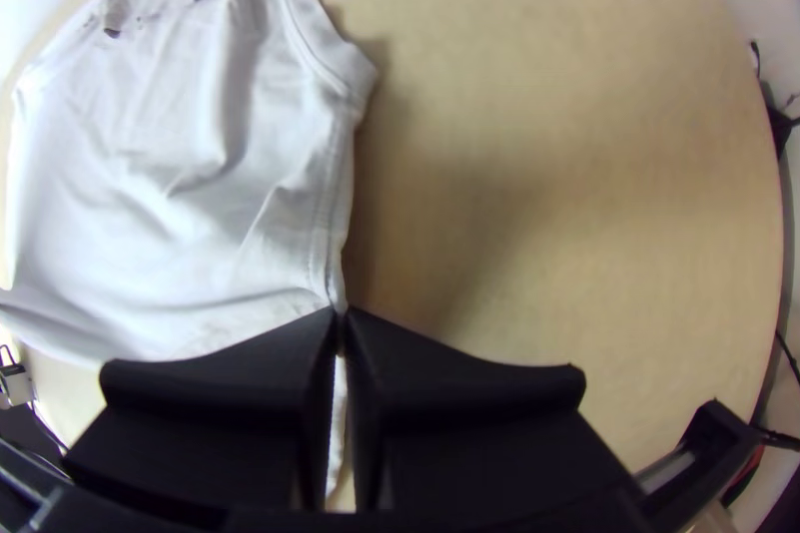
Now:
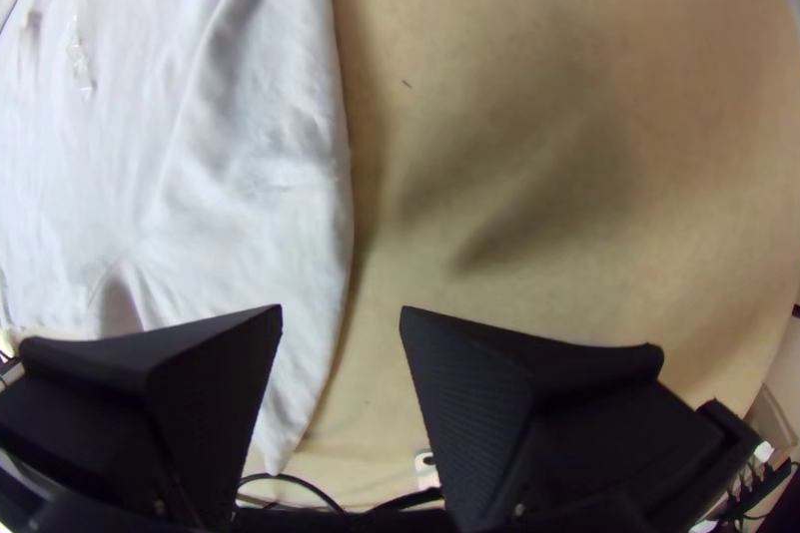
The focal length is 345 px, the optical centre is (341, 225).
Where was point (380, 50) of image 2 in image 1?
[375, 303]
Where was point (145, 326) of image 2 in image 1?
hidden
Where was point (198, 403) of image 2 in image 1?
on the gripper
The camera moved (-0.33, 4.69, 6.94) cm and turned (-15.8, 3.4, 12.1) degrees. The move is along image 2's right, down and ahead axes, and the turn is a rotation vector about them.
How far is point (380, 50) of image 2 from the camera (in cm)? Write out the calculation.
In image 1: (375, 303)
Lens distortion: too large to triangulate
Depth ≈ 10.3 cm
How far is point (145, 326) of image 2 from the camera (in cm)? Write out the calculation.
In image 1: hidden, so can't triangulate
Depth ≈ 17.8 cm
